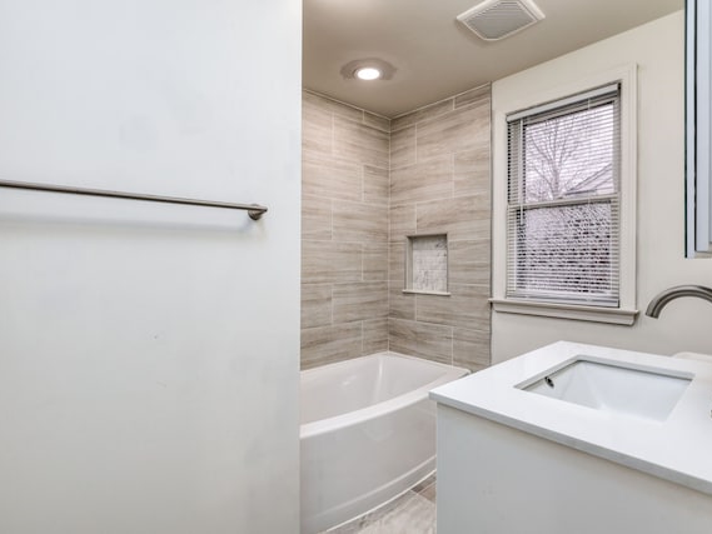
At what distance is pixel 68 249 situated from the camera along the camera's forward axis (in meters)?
0.95

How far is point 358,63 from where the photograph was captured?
2.16 meters

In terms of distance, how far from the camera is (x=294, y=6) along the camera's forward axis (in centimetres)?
135

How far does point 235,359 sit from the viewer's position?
124 centimetres

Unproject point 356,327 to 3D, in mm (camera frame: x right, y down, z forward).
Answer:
(0, 440, 2764)

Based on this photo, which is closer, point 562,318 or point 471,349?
point 562,318

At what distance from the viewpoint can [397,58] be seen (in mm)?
2103

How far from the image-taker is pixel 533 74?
221 cm

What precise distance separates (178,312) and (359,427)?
1001mm

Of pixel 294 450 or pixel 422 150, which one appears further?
pixel 422 150

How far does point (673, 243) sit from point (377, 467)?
5.68ft

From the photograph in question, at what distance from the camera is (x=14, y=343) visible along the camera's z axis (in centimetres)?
89

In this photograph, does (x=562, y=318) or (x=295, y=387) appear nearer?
(x=295, y=387)

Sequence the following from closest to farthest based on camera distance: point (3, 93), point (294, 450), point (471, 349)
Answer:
1. point (3, 93)
2. point (294, 450)
3. point (471, 349)

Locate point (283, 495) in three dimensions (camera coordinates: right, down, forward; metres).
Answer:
(-0.26, 0.83, 1.36)

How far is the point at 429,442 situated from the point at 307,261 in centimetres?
130

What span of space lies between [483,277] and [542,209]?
530 mm

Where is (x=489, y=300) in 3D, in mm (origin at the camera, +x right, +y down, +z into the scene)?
(841, 213, 2370)

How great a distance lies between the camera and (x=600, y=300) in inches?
78.1

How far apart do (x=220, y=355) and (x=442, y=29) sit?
1801 mm

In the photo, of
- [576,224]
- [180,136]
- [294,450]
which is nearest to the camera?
[180,136]

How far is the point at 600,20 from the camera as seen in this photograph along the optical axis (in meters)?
1.78

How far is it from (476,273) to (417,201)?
698 millimetres
